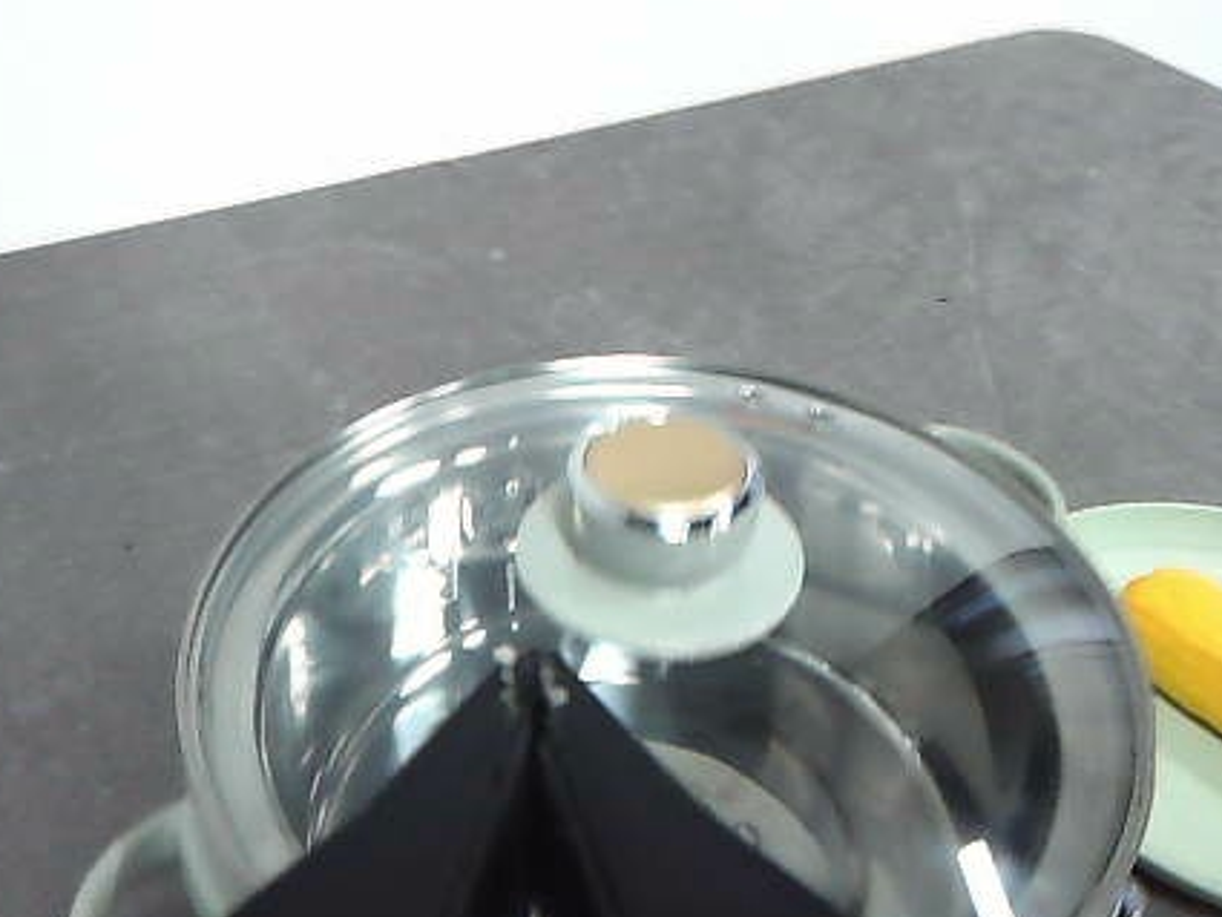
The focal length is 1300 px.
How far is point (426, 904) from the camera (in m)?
0.08
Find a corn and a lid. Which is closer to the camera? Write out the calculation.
Corn: at (1220, 662), depth ≈ 47.6 cm
Lid: at (441, 547), depth ≈ 40.9 cm
Comparison: 40.9 < 47.6
Closer to the camera: lid
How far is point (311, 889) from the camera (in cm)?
8.5
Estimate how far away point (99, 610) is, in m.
0.53
